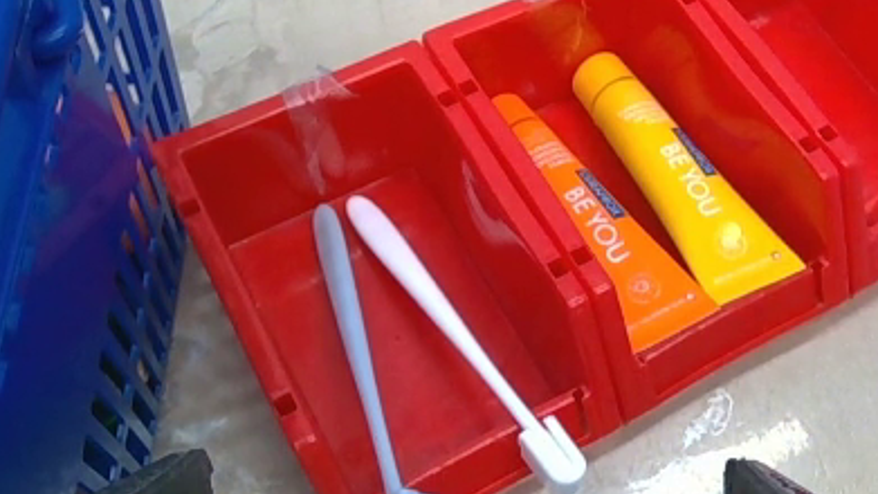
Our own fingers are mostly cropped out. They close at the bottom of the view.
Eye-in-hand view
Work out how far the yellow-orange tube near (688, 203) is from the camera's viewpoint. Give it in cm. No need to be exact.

About 39 cm from the camera.

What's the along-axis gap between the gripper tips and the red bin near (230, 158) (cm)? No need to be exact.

22 cm or so.

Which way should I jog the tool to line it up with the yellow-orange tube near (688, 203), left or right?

The answer is right.

